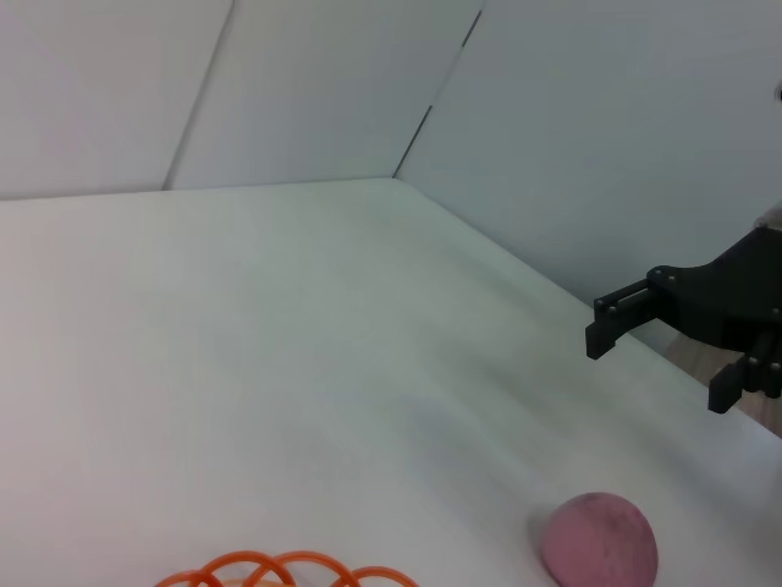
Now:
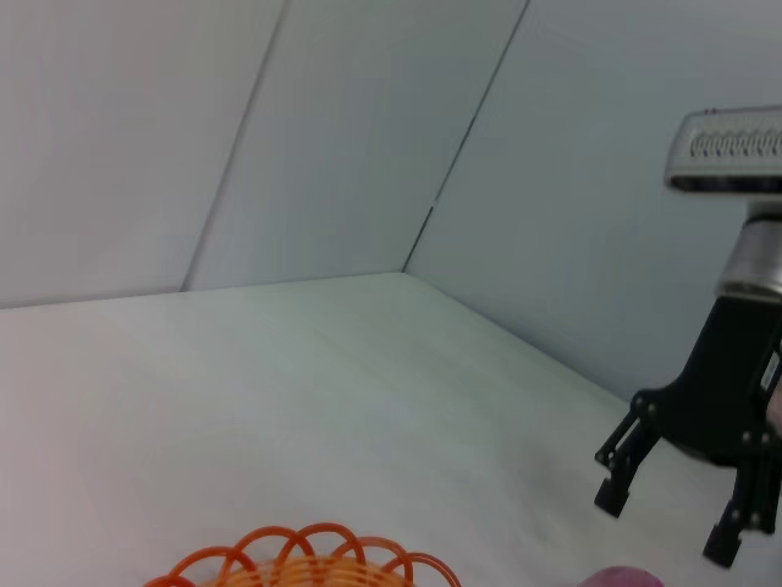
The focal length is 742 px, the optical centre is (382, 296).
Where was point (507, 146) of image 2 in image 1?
[513, 47]
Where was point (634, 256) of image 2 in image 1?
[635, 174]
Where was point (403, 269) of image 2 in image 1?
[395, 175]
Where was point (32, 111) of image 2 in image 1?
out of view
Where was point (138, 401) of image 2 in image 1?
[116, 311]
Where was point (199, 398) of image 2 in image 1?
[180, 308]
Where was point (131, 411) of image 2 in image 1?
[108, 321]
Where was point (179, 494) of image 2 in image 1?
[157, 411]
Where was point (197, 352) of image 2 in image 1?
[178, 259]
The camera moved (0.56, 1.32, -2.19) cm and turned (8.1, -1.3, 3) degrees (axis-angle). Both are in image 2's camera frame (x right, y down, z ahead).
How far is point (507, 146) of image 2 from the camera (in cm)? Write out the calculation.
Same point in image 1: (513, 47)
Lens distortion: small
Corrected for the turn = (513, 47) rotated by (-8.1, 1.3, -3) degrees = (515, 152)
Disparity in x = 515 - 507 = 8 px, too small to triangulate
Depth by eye ≈ 88.1 cm
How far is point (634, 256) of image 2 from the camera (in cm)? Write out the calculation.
Same point in image 1: (635, 174)
Lens distortion: small
Corrected for the turn = (635, 174) rotated by (-8.1, 1.3, -3) degrees = (646, 266)
Disparity in x = 646 - 634 = 12 px
Pixels from centre = 646 - 382 = 264 px
Depth = (focal length × move right - pixels from centre × move ahead) / disparity = (742 × 0.56 - 264 × (-2.19)) / 12 = (415.52 - (-578.16)) / 12 = 993.68 / 12 = 82.8 cm
